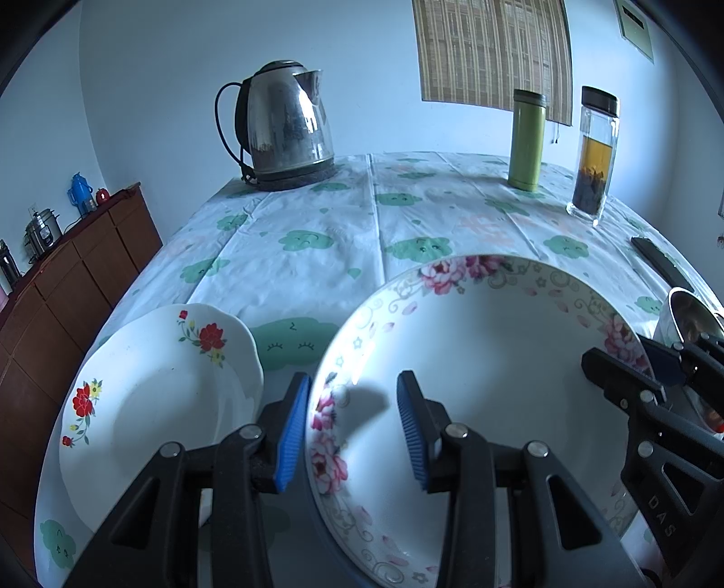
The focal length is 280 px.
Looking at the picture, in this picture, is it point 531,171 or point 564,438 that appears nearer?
point 564,438

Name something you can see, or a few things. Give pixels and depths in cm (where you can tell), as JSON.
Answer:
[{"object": "glass tea bottle", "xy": [594, 153]}, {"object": "tabletop", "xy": [317, 235], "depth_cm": 29.5}, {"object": "green flask", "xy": [527, 139], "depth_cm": 33.0}, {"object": "kettle", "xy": [285, 130], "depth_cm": 39.4}]

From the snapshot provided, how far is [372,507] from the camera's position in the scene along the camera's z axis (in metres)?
0.096

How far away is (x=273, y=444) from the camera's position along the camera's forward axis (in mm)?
70

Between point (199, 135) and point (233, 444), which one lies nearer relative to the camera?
point (233, 444)

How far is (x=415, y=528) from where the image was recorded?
90mm

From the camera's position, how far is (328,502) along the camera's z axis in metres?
0.081

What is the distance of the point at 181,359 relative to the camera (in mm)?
172

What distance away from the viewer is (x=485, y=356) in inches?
5.74

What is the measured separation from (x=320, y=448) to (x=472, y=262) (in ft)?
0.410

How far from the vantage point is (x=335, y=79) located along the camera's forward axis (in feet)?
3.900

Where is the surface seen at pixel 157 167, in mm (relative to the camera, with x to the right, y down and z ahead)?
(-1462, -1057, 1471)

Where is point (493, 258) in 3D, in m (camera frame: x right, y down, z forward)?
(0.082, -0.030, 0.145)

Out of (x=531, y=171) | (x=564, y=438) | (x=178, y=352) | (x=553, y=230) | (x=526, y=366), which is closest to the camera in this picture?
(x=564, y=438)

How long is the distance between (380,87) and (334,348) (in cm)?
172.1

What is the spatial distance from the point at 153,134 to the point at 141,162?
0.834 ft

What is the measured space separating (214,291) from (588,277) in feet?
1.225

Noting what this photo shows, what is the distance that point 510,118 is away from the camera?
1267 millimetres
